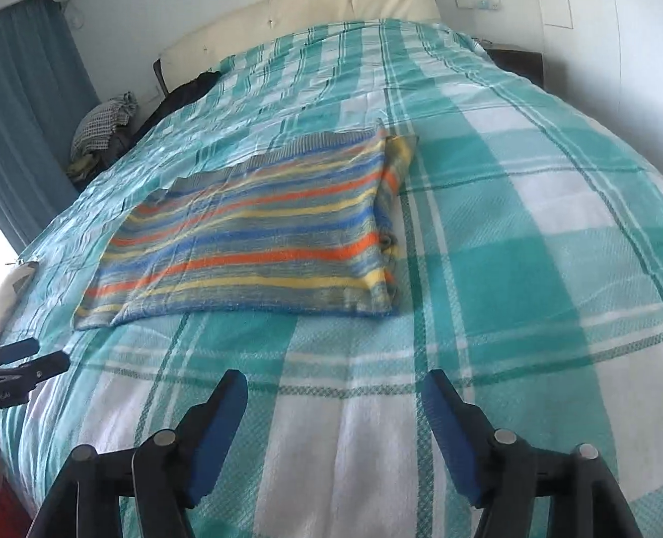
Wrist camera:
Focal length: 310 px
Distance of the spot at (197, 57) from the lens? No need to be exact.

141 cm

Going by depth from the camera, is the spot at (455, 271) the nearer one relative to the spot at (480, 425)?

no

Estimate the depth separation of the spot at (200, 191) relative to the spot at (446, 366). No need to be exact.

26 cm

For this image, determine the depth of the spot at (302, 59). No need to be exact.

113 cm

Is the spot at (151, 419) less than 40 cm away from where the picture was taken?

yes

